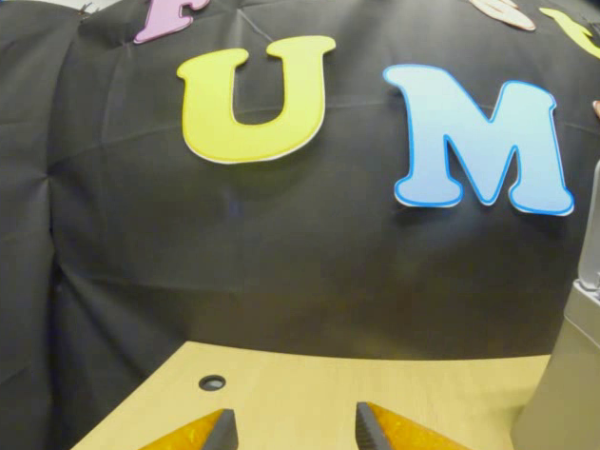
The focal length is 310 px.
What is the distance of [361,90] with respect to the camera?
51.7 centimetres

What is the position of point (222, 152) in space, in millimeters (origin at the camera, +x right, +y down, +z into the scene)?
(-149, -167, 577)

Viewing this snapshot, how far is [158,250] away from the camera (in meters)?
0.653

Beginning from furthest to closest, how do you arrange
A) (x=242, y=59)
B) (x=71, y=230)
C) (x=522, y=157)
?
(x=71, y=230) > (x=242, y=59) > (x=522, y=157)

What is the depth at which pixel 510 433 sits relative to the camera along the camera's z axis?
307 millimetres

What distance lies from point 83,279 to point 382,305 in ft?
2.721

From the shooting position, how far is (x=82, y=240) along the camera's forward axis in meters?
0.707

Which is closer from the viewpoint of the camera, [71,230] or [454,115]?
[454,115]

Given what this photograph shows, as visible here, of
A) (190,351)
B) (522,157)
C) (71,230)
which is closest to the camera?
(522,157)

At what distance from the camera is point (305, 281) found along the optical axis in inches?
23.05

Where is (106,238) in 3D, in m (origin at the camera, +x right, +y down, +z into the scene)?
(-0.503, 0.018, 0.684)

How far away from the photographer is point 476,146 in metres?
0.477

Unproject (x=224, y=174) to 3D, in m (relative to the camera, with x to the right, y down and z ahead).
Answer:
(-0.148, -0.118, 0.592)

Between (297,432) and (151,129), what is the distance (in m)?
0.751

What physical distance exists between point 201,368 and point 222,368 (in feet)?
0.162

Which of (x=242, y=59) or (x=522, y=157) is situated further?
(x=242, y=59)

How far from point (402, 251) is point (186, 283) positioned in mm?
472

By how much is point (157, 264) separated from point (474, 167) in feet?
2.343

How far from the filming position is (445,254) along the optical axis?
1.699ft

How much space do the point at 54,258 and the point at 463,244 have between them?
1057mm

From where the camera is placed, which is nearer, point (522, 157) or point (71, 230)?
point (522, 157)

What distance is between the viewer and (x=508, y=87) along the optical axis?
0.440 m

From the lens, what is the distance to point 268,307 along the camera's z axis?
24.06 inches
